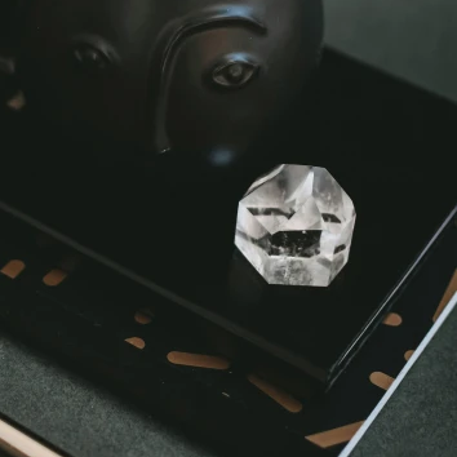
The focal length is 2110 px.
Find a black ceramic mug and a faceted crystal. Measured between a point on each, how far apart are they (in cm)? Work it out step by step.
Black ceramic mug: pixel (146, 9), depth ≈ 62.7 cm
Faceted crystal: pixel (296, 226), depth ≈ 64.3 cm
Offset across the image ≈ 8.0 cm
Depth offset = 64.3 - 62.7 = 1.6 cm
Distance = √(offset across the image² + depth offset²) = √(8.0² + 1.6²) = 8.2 cm
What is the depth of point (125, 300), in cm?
66.0
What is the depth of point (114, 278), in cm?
65.9
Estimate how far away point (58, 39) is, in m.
0.642
